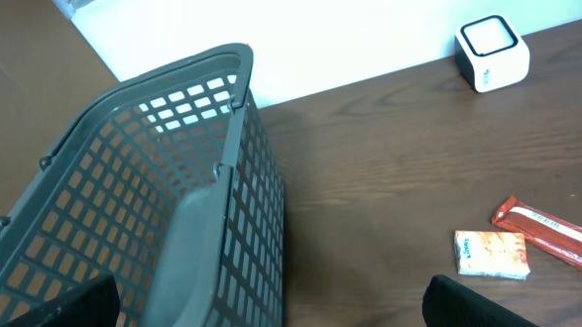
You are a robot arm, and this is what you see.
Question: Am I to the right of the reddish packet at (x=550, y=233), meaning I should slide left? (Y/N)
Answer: N.

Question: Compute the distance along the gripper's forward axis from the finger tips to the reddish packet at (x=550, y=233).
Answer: 24.5 centimeters forward.

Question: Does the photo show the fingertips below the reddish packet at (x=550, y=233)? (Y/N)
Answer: Y.

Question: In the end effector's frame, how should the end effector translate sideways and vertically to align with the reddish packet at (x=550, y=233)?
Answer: 34.0 centimeters right, 15.6 centimeters down.

